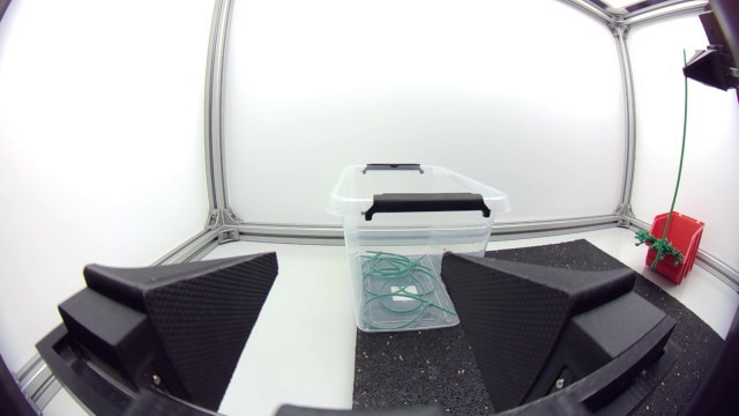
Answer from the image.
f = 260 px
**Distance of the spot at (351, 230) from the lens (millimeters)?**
248 millimetres

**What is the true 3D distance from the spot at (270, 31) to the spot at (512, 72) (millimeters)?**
634 millimetres

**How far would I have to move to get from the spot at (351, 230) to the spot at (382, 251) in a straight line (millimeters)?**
38 millimetres

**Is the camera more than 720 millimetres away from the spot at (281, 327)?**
no

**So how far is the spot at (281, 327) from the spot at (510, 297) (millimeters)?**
336 millimetres

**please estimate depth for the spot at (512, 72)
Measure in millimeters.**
555 millimetres

